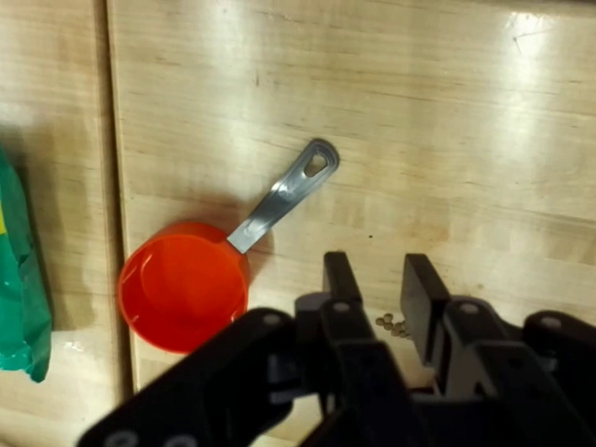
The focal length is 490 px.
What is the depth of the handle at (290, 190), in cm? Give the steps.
True span ≈ 7.6 cm
Opposite edges: (236, 248), (332, 146)
Span in pixels = √((332 - 236)² + (248 - 146)²) = 140 px
Distance = focal length × true span / span in pixels = 490 × 7.6 / 140 = 26.6 cm
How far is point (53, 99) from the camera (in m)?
0.281
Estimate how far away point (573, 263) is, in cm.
27.1
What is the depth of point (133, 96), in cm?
27.2
